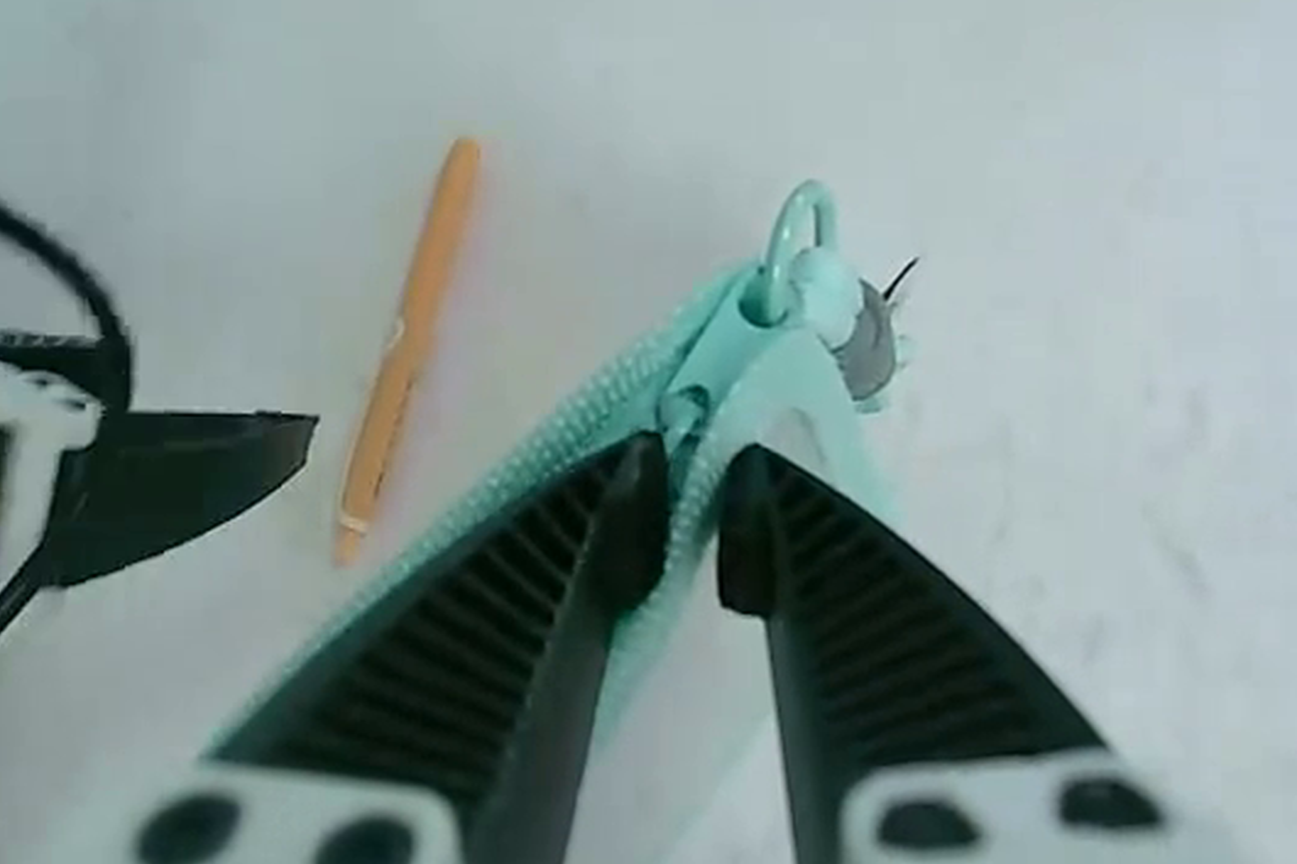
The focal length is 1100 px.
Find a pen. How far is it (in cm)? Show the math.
Pixel: (407, 351)
Opposite edges: (340, 561), (471, 143)
Apparent size = √((471 - 340)² + (561 - 143)²) = 438 px
Actual size ≈ 13.4 cm
Depth = focal length × actual size / apparent size = 1100 × 13.4 / 438 = 33.7 cm
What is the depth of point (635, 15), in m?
0.353
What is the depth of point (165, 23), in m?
0.381
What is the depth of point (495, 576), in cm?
10.8
